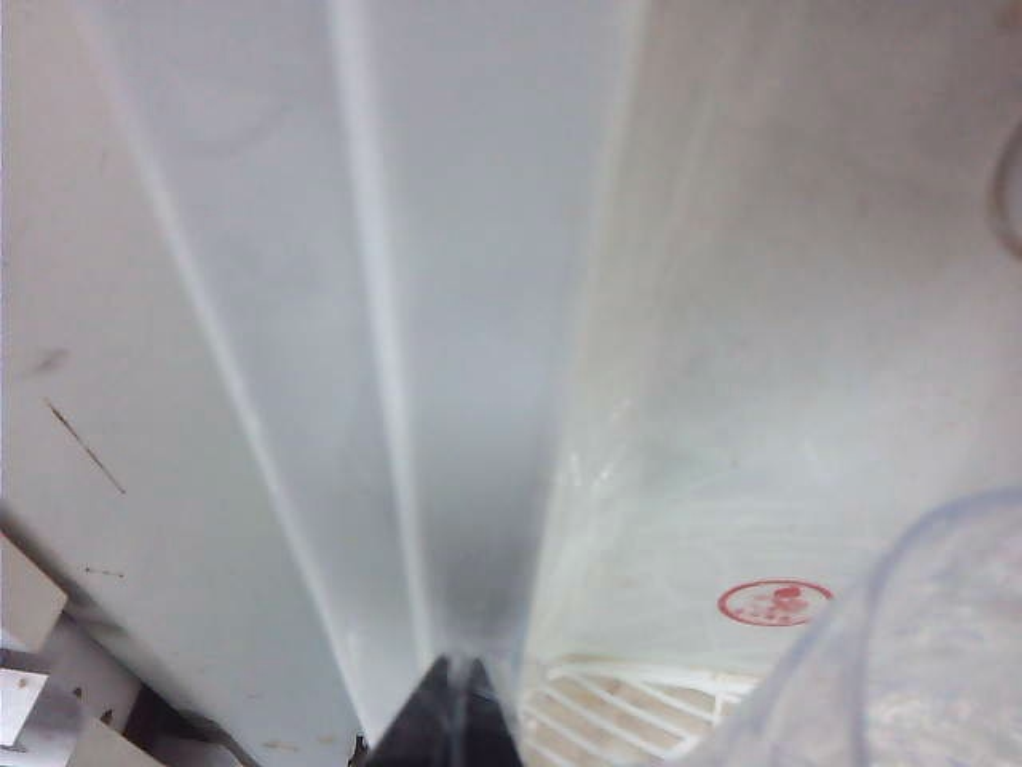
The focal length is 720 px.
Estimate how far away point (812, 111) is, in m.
0.09
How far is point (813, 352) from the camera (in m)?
0.12
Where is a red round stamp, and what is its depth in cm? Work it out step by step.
Pixel: (775, 601)
Edge pixels: (717, 603), (824, 603)
Size in pixels = 824 - 717 = 107 px
True size ≈ 2.4 cm
Depth = focal length × true size / size in pixels = 720 × 2.4 / 107 = 16.1 cm
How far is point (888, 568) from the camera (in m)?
0.16
